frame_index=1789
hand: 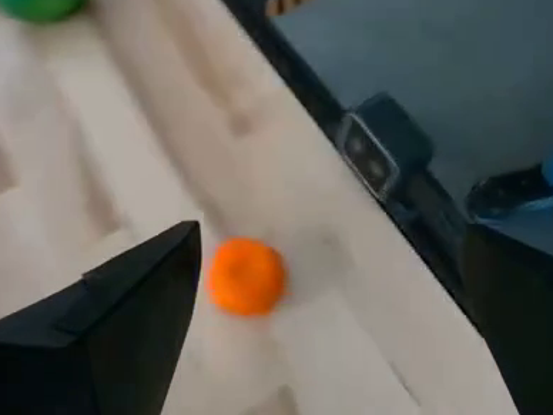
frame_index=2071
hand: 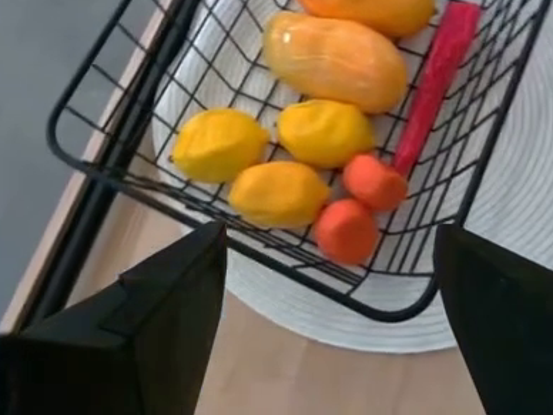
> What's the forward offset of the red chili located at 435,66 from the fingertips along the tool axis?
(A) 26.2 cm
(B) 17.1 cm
A
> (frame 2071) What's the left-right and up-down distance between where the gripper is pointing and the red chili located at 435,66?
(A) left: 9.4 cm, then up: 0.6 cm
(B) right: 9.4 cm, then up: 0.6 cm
B
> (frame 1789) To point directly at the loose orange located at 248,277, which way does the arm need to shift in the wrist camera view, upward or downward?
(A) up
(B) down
B
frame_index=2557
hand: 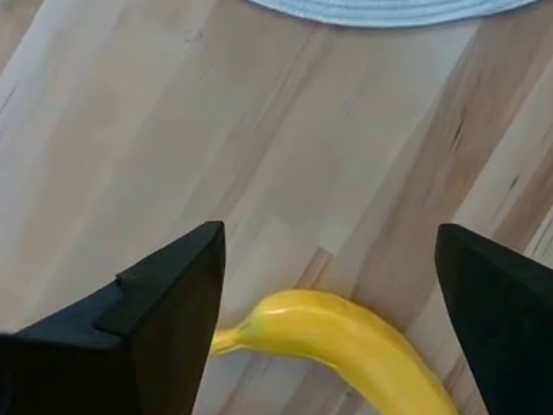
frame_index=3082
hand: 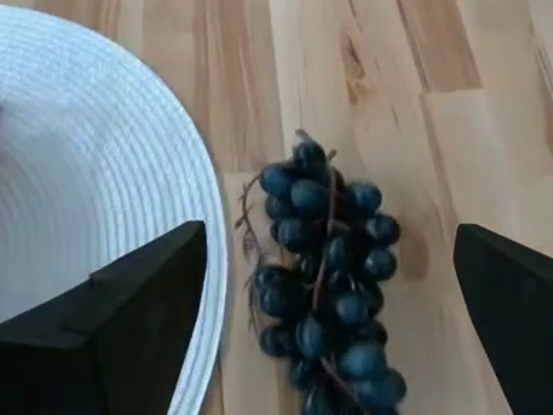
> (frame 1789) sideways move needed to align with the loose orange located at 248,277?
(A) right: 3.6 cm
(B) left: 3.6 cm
B
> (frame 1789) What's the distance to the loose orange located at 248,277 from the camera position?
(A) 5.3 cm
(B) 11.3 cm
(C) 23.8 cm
C
